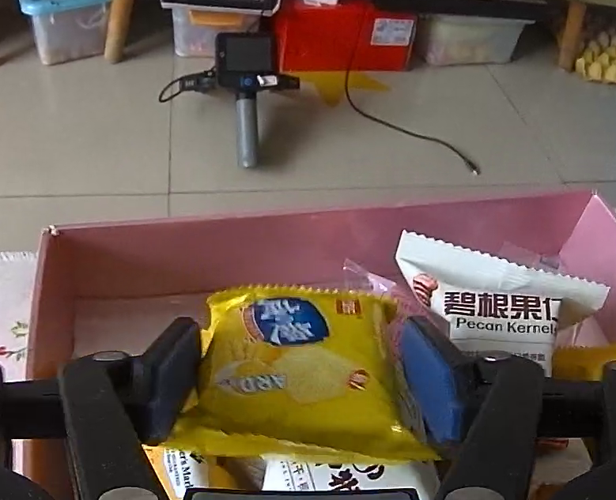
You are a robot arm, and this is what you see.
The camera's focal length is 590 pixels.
| the surface at (49, 285) depth estimate | 199 mm |
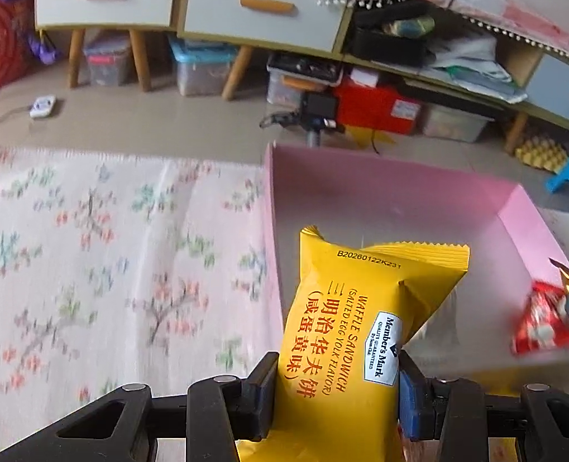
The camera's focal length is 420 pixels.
| the surface at (387, 381) depth estimate | 115 mm |
